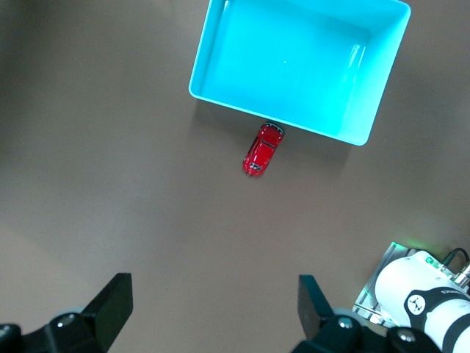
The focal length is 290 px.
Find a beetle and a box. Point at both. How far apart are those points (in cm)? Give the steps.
Beetle: at (263, 149), depth ≈ 51.2 cm
Box: at (301, 67), depth ≈ 50.8 cm
Offset across the image ≈ 16.3 cm
Depth offset = 51.2 - 50.8 = 0.4 cm
Total distance = √(offset across the image² + depth offset²) = √(16.3² + 0.4²) = 16.3 cm
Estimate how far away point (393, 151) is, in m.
0.54
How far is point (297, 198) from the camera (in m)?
0.54
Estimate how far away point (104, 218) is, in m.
0.52
